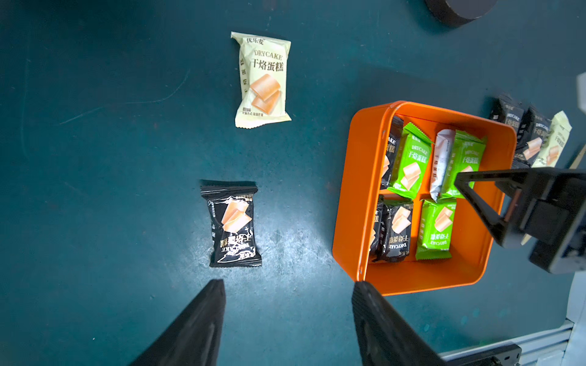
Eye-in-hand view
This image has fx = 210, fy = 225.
So how long's the green cookie packet near <434, 238>?
Answer: Roughly 7.7 centimeters.
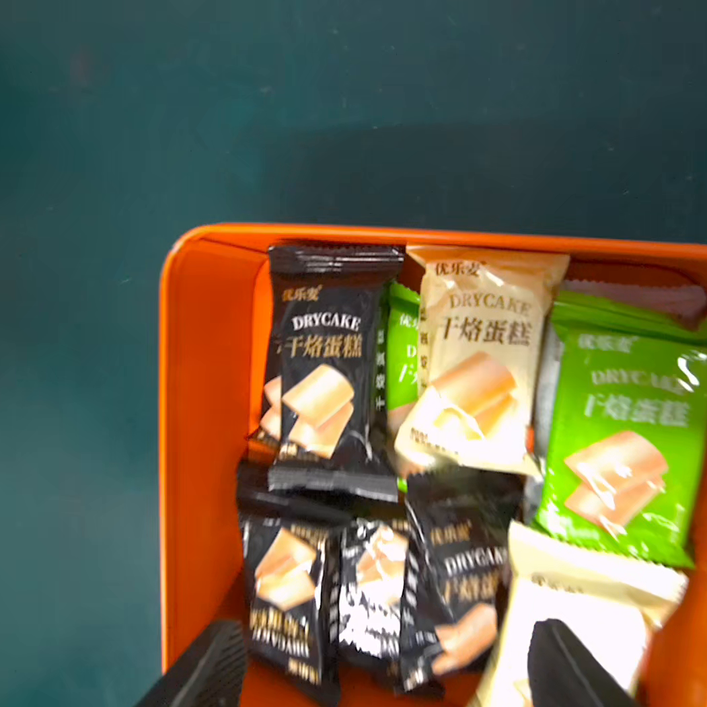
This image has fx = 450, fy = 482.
So how long's the black packet near <461, 502>?
Answer: Roughly 7.5 centimeters.
